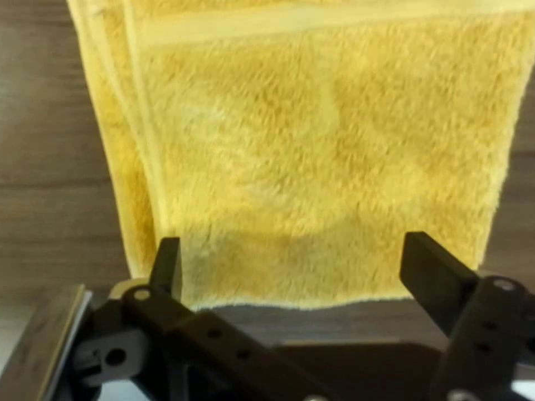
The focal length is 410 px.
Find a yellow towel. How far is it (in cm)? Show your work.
Position in the image: (307, 118)
Opposite edges: (106, 154), (507, 154)
Apparent span = 507 - 106 = 401 px
Real span ≈ 17.8 cm
Distance = focal length * real span / apparent span = 410 * 17.8 / 401 = 18.2 cm
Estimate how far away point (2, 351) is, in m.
0.265
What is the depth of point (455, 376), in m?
0.076
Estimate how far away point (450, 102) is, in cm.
17.0
